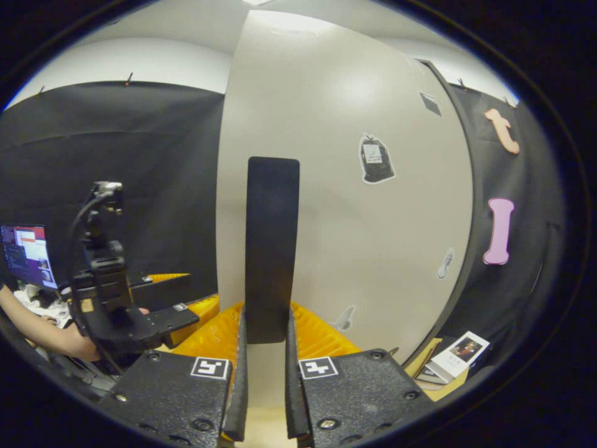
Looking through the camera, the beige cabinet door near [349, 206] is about 15.6cm away.
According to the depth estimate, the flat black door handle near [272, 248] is 11.3cm from the camera.
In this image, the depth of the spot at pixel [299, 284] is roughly 15.7cm.
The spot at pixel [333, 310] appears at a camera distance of 15.9cm.
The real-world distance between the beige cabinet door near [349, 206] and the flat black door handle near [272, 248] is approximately 7.8cm.
